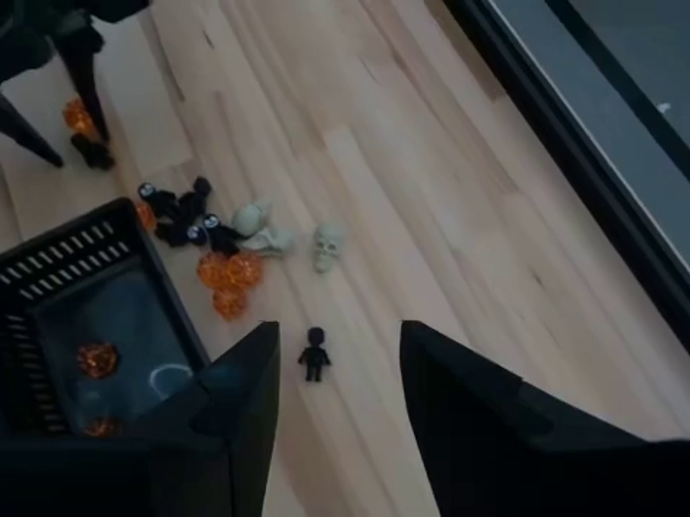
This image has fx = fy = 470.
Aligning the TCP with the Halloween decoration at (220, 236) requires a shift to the left.
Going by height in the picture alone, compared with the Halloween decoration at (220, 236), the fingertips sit lower.
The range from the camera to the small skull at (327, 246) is 0.321m.
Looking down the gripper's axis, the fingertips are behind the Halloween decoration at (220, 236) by 0.215m.
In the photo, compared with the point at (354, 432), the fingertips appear higher.
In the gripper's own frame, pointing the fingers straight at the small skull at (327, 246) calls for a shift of 0.013m right and 0.047m down.
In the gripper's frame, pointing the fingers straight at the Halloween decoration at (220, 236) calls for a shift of 0.061m left and 0.042m down.
